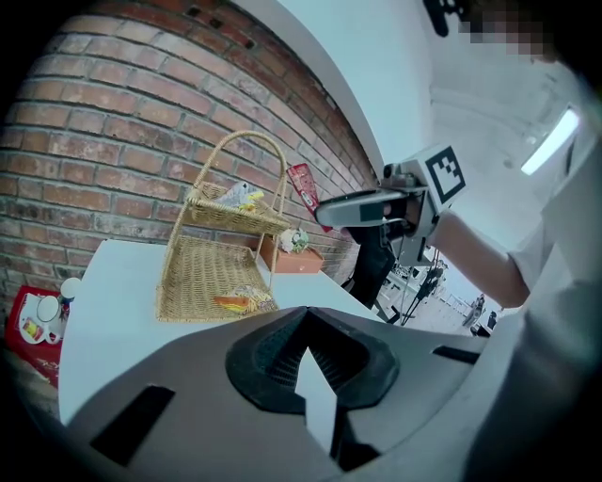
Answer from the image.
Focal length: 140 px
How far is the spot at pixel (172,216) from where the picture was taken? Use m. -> 0.305 m.
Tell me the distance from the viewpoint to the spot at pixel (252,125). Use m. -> 0.332 m.
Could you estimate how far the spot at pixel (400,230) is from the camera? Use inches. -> 6.7 in.
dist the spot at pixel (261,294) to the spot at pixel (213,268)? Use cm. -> 16.4 cm.
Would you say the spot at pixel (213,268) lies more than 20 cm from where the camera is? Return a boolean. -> True
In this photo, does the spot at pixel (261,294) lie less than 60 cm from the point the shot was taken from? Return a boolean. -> True
